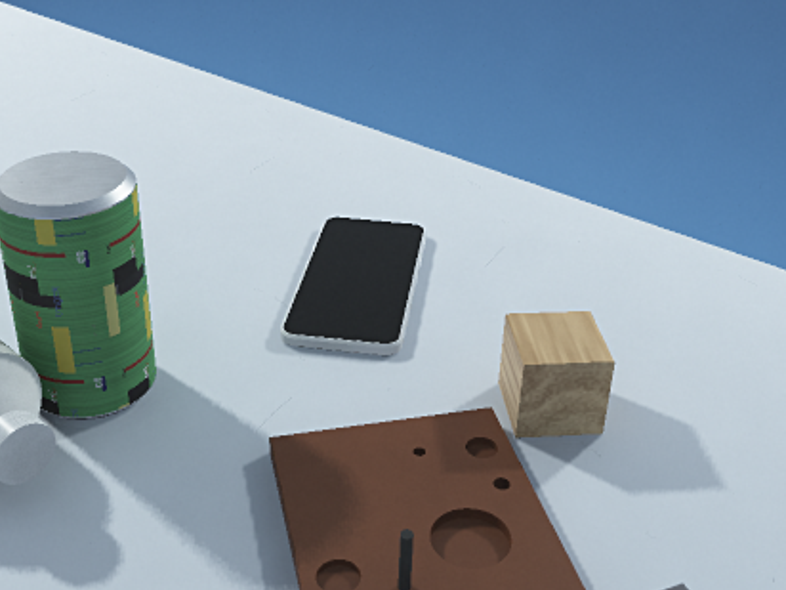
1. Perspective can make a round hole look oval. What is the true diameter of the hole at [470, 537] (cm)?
3.6 cm
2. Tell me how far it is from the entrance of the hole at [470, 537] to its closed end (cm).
0.6 cm
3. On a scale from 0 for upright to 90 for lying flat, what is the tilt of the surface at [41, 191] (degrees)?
90°
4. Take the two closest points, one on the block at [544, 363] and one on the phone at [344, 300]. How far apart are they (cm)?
5.9 cm
